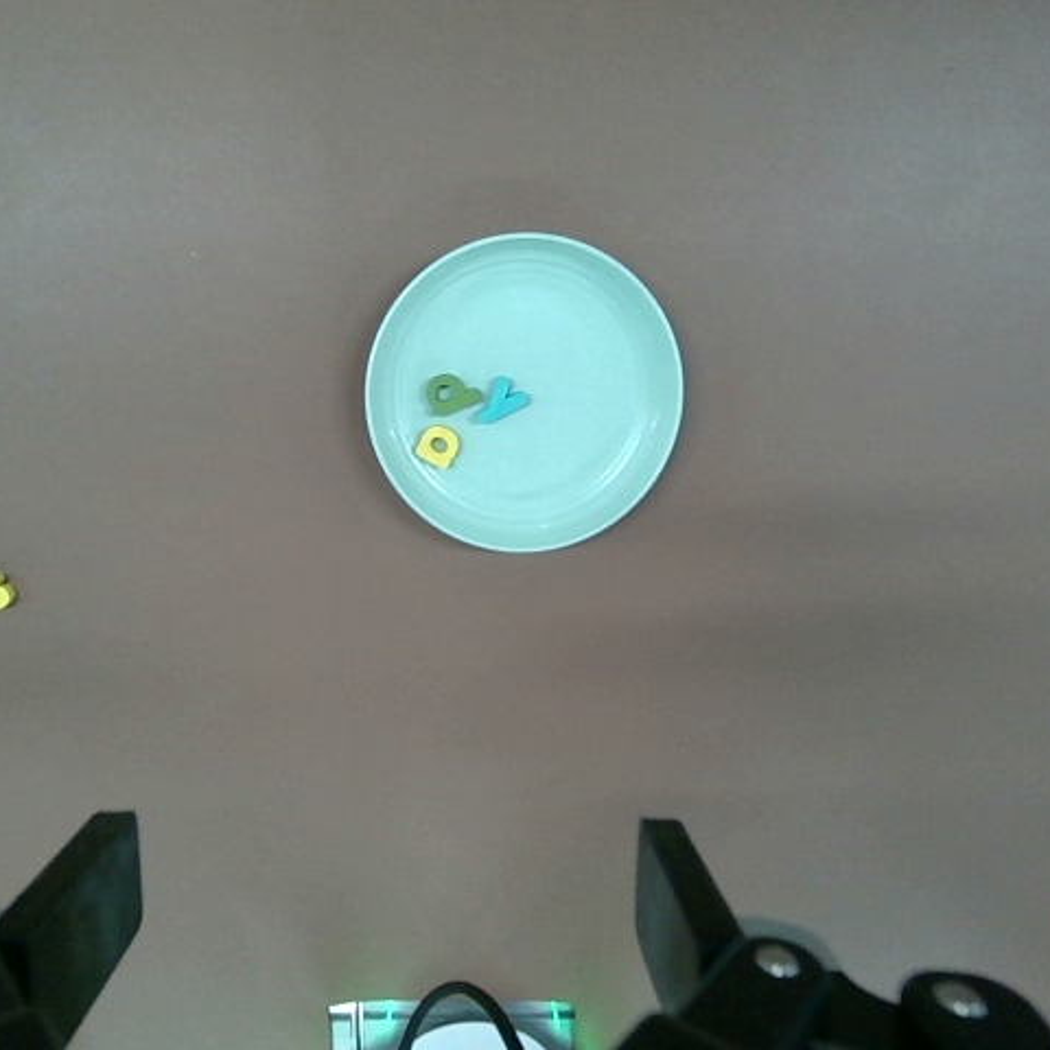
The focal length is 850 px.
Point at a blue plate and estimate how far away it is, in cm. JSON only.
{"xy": [537, 311], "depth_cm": 53.6}
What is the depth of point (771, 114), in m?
0.513
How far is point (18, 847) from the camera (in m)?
0.643
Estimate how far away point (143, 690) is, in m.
0.610
